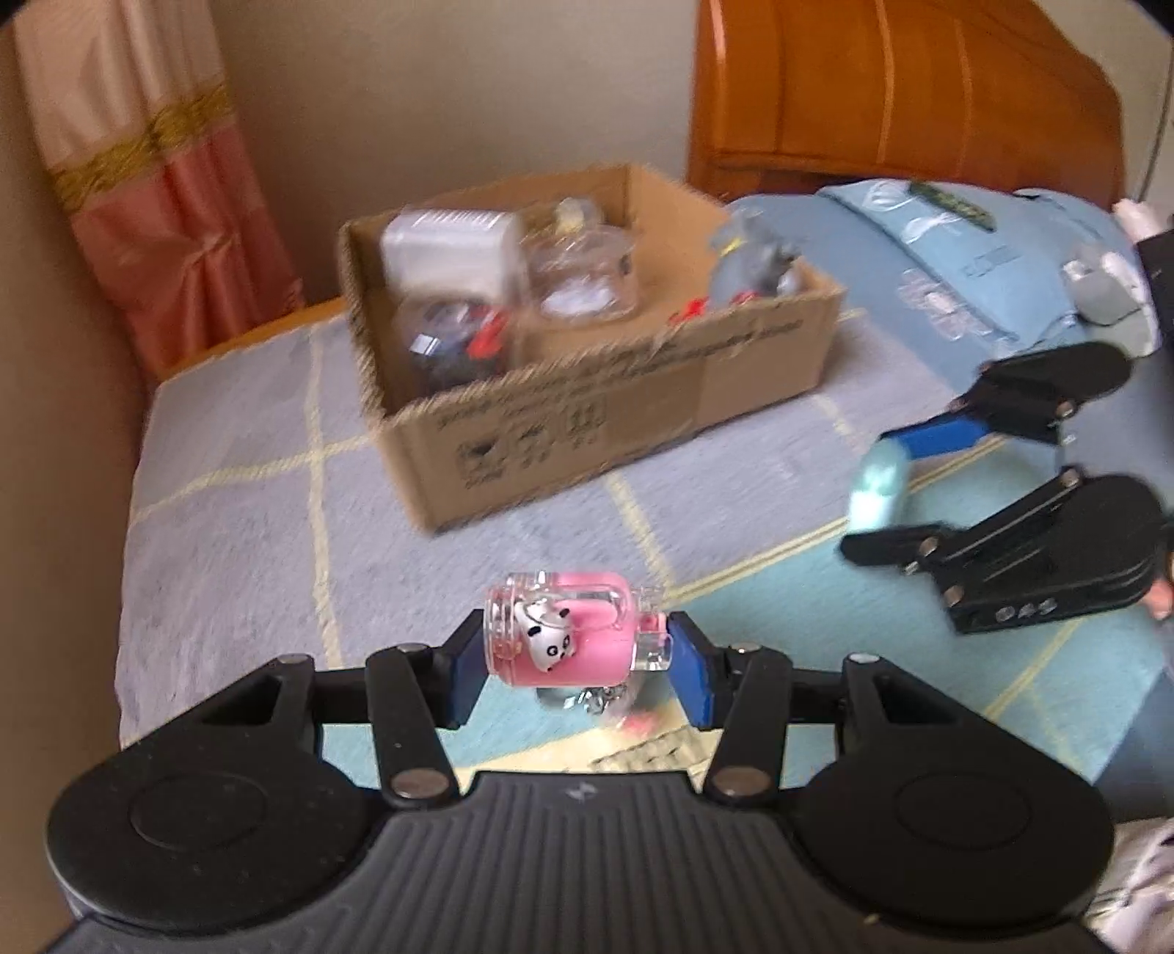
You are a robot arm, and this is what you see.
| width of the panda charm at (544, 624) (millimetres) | 13 |
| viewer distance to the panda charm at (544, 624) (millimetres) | 136 |
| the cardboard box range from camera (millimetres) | 241 |
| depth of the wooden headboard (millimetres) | 653 |
